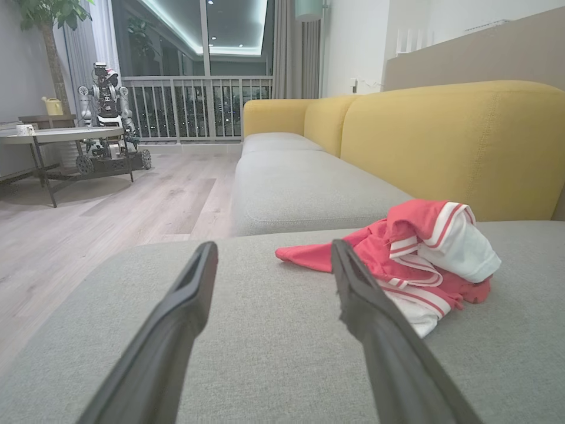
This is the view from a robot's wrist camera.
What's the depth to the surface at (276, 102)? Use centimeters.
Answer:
Around 298.8cm.
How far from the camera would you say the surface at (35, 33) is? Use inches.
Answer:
Roughly 108.2in.
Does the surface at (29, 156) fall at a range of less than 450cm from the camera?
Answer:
yep
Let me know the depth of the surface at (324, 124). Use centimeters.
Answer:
216.4cm.
